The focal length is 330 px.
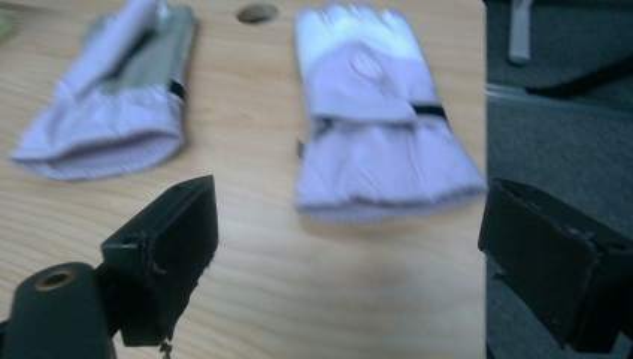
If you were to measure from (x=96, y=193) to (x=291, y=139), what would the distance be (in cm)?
15.1

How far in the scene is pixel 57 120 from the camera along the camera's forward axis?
24.0 centimetres

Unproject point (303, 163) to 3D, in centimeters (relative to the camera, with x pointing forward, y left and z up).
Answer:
(21.1, 0.7, 1.1)

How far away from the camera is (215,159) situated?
0.250 metres

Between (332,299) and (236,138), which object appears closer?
(332,299)

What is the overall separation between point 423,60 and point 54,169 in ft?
0.959

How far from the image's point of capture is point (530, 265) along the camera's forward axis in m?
0.073

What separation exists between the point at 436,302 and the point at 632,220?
101.5cm

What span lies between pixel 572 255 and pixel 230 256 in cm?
17.7

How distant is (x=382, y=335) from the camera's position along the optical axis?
6.70 inches

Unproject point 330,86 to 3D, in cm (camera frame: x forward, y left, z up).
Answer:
(23.3, -1.1, 6.8)

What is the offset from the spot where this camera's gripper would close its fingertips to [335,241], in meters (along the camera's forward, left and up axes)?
(0.091, -0.004, -0.030)

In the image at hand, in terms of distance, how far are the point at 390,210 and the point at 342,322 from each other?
0.073 metres

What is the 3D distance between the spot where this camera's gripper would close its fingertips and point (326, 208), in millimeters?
88

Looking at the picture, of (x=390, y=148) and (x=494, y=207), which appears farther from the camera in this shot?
(x=390, y=148)

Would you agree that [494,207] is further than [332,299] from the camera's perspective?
No

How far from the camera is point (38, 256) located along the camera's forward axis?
0.212 meters

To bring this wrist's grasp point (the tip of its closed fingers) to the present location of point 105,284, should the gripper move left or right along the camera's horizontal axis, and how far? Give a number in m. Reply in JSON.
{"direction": "left", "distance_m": 0.050}

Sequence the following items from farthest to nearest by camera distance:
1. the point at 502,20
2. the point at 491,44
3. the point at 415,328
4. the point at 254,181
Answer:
the point at 502,20 > the point at 491,44 > the point at 254,181 > the point at 415,328

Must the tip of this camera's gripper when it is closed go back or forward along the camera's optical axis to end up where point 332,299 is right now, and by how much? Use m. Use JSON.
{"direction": "forward", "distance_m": 0.071}

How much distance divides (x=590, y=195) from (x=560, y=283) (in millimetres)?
1093

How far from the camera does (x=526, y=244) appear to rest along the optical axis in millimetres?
74

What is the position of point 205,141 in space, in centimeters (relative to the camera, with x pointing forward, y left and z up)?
(26.2, 8.9, 3.1)

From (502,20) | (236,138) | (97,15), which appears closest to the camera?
(236,138)

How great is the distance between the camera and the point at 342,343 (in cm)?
16.9

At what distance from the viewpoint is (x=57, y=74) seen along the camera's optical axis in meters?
0.332

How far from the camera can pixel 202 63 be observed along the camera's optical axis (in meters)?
0.325
